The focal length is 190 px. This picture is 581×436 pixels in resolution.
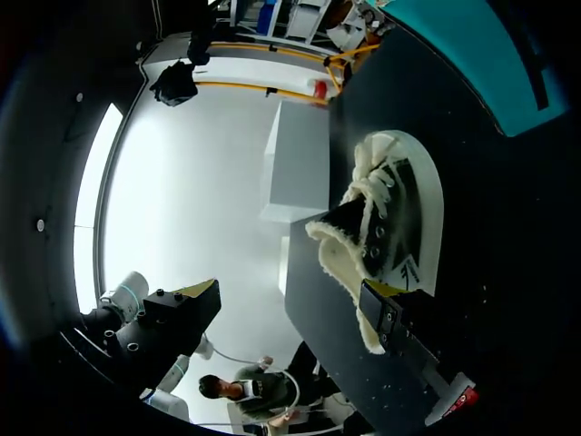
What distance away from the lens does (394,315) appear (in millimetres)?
68

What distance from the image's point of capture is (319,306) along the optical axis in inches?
16.99

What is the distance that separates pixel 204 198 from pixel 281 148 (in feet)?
4.242

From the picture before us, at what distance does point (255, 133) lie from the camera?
1.676m

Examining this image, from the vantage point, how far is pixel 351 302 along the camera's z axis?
302 millimetres

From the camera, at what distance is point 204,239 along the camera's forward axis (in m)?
1.484

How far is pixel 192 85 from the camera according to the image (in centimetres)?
99.8

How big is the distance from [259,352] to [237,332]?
326 millimetres

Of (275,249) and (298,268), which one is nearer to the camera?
(298,268)

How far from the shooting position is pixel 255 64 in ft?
5.238

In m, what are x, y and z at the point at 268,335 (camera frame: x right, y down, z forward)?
(-0.224, 1.133, 1.562)

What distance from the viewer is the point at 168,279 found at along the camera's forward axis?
1365mm

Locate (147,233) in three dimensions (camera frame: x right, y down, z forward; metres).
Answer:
(-1.280, 0.157, 1.349)

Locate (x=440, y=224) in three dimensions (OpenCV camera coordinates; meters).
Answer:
(0.147, 0.009, 0.148)

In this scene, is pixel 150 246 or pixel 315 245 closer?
pixel 315 245

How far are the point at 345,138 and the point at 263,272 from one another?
1.413m

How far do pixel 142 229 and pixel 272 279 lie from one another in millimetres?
1272

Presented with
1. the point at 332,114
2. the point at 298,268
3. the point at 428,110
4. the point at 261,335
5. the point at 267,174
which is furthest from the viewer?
the point at 261,335

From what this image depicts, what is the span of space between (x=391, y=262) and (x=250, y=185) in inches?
62.09

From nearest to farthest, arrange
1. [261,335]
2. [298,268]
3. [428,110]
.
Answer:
[428,110] → [298,268] → [261,335]

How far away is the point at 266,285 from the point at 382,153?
158.8 cm

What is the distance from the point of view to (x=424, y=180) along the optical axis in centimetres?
15.5

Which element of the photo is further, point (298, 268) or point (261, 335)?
point (261, 335)
